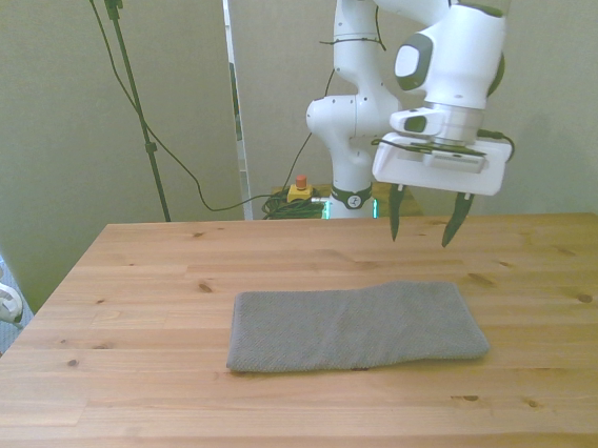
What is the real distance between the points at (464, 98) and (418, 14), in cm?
28.9
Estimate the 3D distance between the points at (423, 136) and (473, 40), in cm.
13.2
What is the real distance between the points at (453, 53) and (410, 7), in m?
0.259
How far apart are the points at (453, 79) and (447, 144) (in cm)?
8.9
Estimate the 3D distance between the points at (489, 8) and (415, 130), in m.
0.171
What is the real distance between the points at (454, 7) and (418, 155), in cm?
19.8
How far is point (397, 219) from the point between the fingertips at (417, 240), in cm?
5.8
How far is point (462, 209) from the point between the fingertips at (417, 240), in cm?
8.7
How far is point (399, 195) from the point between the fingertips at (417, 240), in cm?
9.2
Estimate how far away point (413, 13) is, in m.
0.750
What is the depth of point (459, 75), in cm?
55.4
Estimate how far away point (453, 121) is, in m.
0.575
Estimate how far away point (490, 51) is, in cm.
53.7
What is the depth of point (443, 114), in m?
0.577
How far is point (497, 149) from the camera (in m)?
0.611
